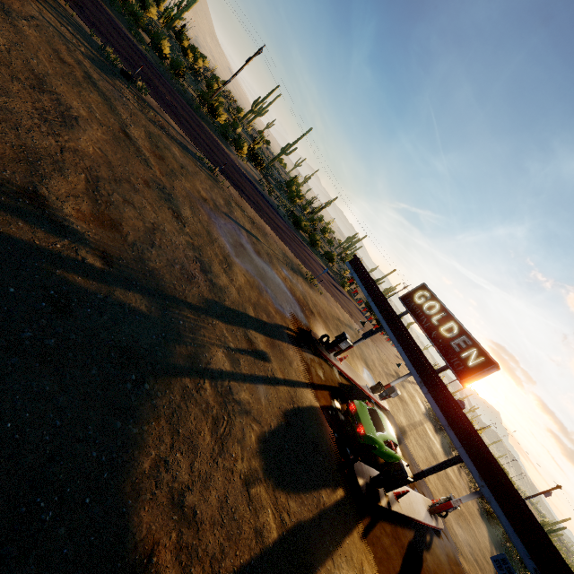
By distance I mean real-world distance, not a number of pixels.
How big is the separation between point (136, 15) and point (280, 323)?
2996 centimetres

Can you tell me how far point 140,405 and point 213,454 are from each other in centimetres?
198

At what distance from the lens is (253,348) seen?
1039cm

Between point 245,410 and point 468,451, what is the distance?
6728 millimetres

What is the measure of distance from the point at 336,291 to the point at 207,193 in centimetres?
2146

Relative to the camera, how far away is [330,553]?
7.55m

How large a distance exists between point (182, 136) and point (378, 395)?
74.9 feet

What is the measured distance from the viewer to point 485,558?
21562mm

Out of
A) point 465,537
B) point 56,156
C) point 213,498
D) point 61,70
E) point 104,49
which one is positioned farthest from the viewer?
point 465,537

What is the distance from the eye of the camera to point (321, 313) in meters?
22.2

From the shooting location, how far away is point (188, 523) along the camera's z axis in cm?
502

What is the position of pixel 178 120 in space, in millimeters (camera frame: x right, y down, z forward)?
(-7302, -11241, 19391)

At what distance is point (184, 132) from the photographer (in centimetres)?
1878

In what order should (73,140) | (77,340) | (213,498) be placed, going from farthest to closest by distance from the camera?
(73,140)
(213,498)
(77,340)

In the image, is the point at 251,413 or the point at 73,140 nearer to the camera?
the point at 251,413

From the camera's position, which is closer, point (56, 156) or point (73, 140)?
point (56, 156)

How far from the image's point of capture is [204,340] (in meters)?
8.34

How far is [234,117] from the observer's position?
49.9m

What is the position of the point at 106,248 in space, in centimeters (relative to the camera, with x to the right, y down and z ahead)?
(-460, -97, 730)

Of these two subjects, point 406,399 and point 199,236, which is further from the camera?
point 406,399

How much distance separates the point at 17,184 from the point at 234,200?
1421cm

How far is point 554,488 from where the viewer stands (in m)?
31.1

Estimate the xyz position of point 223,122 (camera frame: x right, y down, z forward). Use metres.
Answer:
(-6.86, -17.86, 31.14)
